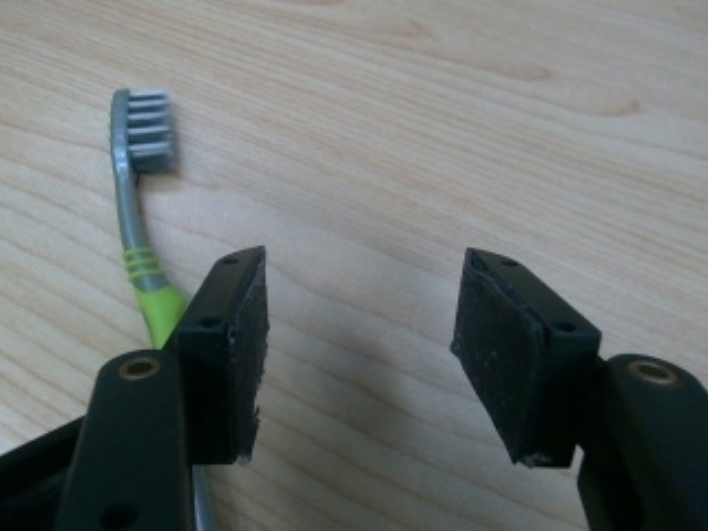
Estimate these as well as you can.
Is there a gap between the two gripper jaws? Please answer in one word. Yes
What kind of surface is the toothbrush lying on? The toothbrush is lying on a light surface with a wood-grain pattern.
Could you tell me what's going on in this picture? A grey and green toothbrush lies on a light wood-grain surface, partly hidden behind the left jaw of a black gripper. The gripper's two jaws are spread apart with nothing held between them.
Checking: how far is the spot at pixel (355,76) from the green toothbrush at pixel (131,209) (meters)? Digits only. 0.089
Please report the distance between the lens and the green toothbrush at pixel (131,209). Answer in meters. Digits only. 0.131
How far apart are the spot at pixel (600,465) and the spot at pixel (432,474) in real space, point to point (meters)? Digits only. 0.059
I'd like the distance from the camera to the spot at pixel (569,399). Answer in meters. Digits only. 0.074
